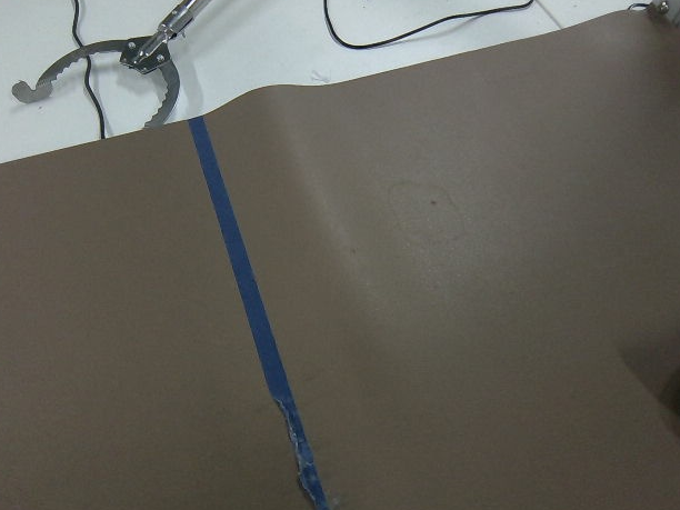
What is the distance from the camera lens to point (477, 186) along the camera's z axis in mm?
322

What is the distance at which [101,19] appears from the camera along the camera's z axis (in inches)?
22.08

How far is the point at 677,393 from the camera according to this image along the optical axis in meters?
0.26

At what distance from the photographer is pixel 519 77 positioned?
372 mm

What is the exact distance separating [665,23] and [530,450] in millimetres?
353

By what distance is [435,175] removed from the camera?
0.33 metres

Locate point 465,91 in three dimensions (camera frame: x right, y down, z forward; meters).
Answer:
(0.088, -0.114, 0.363)

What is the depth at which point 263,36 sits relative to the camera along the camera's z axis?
0.55 meters

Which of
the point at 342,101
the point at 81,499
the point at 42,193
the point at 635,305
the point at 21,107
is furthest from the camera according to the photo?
the point at 21,107

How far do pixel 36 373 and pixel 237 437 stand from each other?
0.354 ft

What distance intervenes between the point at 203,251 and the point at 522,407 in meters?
0.19

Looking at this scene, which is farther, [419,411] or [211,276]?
[211,276]

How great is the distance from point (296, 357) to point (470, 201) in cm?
14.3

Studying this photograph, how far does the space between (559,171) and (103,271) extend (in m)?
0.28

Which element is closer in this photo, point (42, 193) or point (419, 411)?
point (419, 411)

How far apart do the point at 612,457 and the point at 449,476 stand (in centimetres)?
7.9

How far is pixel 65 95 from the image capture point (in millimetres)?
501

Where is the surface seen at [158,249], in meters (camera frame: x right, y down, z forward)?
(-0.104, -0.003, 0.295)

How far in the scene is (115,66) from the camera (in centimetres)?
52.5

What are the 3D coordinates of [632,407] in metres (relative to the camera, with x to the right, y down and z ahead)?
(0.145, 0.075, 0.254)

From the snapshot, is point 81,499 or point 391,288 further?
point 391,288

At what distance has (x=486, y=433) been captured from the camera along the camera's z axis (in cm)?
24.7

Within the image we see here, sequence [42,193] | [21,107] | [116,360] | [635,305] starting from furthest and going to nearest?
[21,107] > [42,193] > [635,305] > [116,360]
